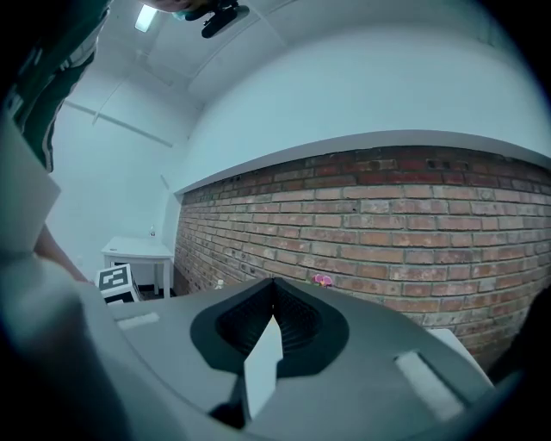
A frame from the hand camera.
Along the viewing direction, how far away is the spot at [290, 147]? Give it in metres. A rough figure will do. The spot at [290, 147] sits about 0.51 metres away.
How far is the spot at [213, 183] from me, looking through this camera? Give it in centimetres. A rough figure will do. Around 111 centimetres.
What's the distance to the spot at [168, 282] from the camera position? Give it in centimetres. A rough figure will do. Estimated at 89 centimetres.
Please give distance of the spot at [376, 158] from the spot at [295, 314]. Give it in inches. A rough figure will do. 24 inches
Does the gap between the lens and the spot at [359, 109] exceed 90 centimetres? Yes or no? no
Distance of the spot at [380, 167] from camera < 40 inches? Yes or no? yes
